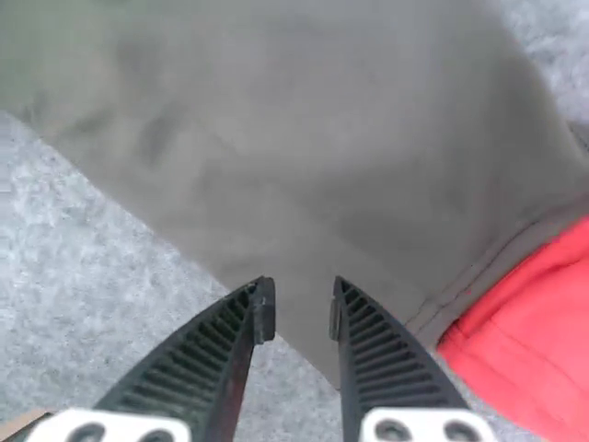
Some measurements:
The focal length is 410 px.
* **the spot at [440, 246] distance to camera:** 7.8 inches
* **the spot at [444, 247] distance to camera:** 7.8 inches
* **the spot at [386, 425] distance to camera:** 2.9 inches
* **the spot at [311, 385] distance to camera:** 8.1 inches
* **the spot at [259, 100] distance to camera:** 6.7 inches
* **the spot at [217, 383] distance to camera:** 3.4 inches
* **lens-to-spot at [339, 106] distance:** 6.9 inches
